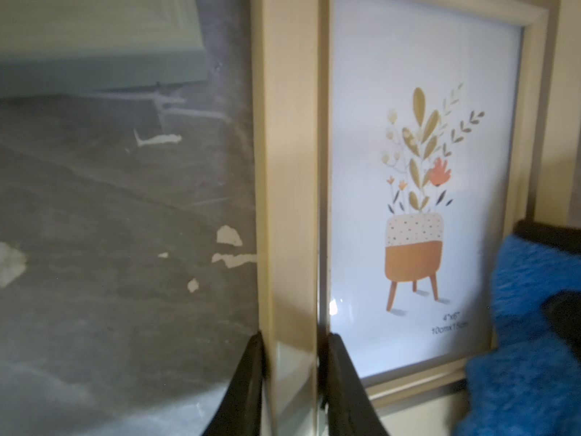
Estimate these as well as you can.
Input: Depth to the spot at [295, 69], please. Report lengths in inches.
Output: 2.8 inches
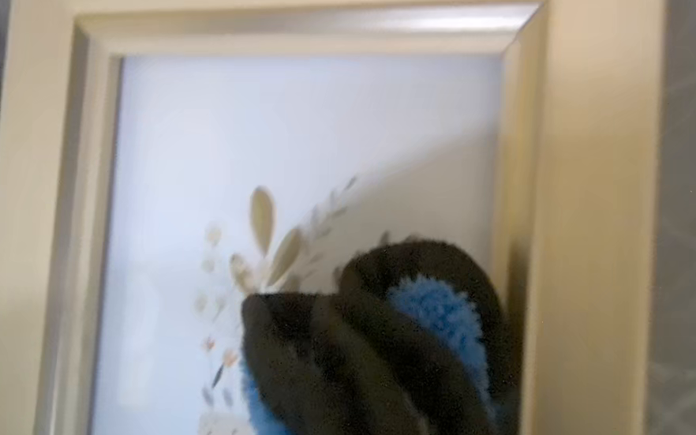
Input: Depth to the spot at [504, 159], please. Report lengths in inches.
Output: 3.9 inches
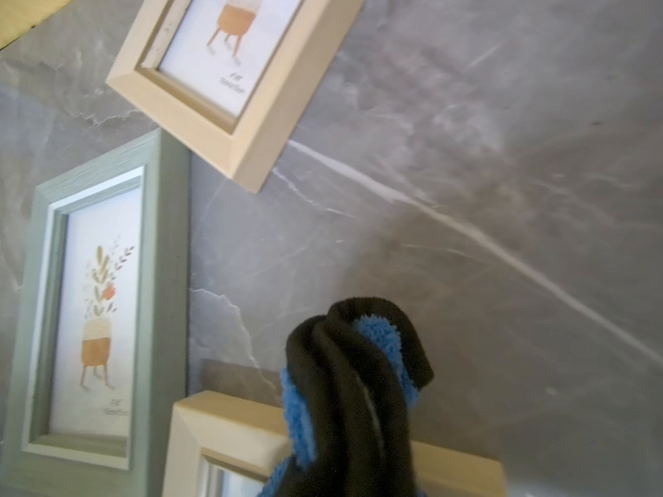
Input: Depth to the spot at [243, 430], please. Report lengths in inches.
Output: 4.6 inches
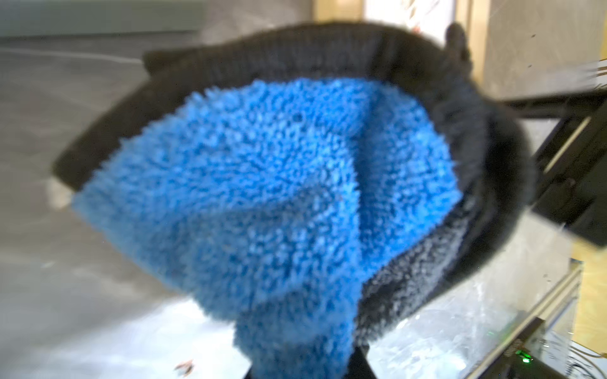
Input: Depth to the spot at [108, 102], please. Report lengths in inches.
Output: 3.4 inches
